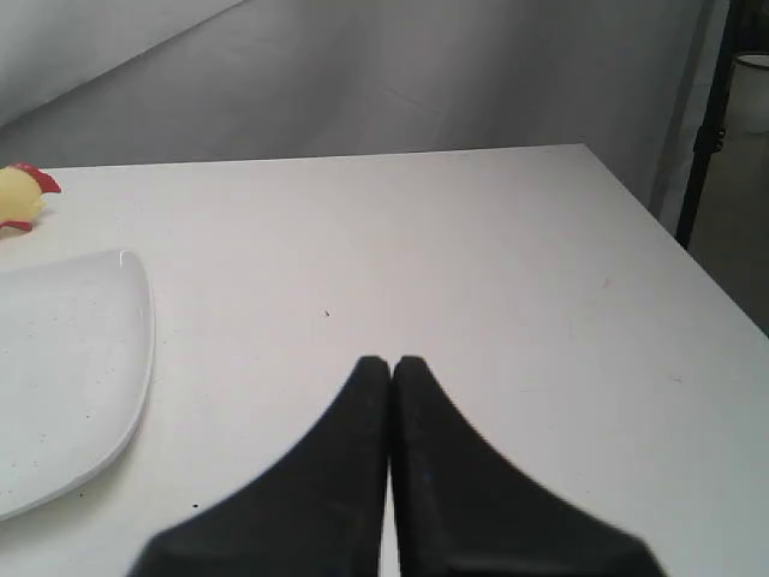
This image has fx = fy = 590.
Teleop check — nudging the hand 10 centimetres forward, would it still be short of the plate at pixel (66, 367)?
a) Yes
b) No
a
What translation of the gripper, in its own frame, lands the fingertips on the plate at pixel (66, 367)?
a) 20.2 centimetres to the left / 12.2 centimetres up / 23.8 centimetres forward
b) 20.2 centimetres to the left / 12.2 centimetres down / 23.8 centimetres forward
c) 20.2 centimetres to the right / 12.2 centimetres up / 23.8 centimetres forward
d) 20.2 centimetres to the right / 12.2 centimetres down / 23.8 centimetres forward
b
